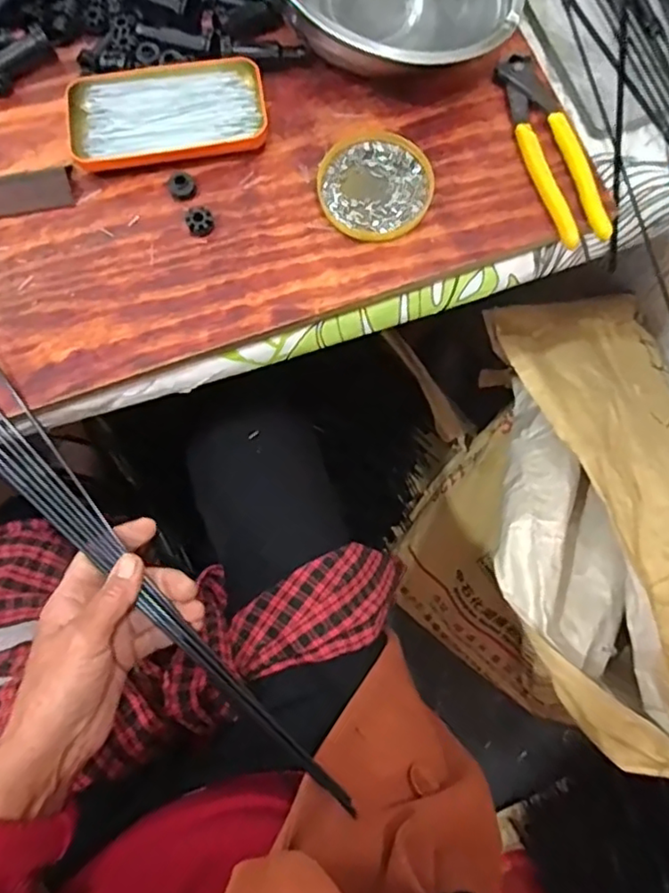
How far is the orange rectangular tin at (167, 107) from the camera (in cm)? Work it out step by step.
Edges: (67, 128), (264, 100)
True size parallel to the image plane ≈ 14.9 cm
Apparent size = √((264 - 67)² + (128 - 100)²) = 199 px
Focal length ≈ 620 px
Distance from the camera = focal length × true size / apparent size = 620 × 14.9 / 199 = 46.4 cm
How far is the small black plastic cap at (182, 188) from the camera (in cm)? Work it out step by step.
Edges: (167, 186), (197, 186)
True size parallel to the image plane ≈ 2.2 cm
Apparent size = 197 - 167 = 30 px
Distance from the camera = focal length × true size / apparent size = 620 × 2.2 / 30 = 45.5 cm
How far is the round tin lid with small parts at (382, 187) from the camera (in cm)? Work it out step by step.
Edges: (315, 185), (434, 185)
True size parallel to the image plane ≈ 8.8 cm
Apparent size = 434 - 315 = 119 px
Distance from the camera = focal length × true size / apparent size = 620 × 8.8 / 119 = 45.8 cm
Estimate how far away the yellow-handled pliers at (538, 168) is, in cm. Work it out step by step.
Edges: (512, 54), (599, 240)
True size parallel to the image plane ≈ 15.5 cm
Apparent size = √((599 - 512)² + (240 - 54)²) = 205 px
Distance from the camera = focal length × true size / apparent size = 620 × 15.5 / 205 = 46.9 cm
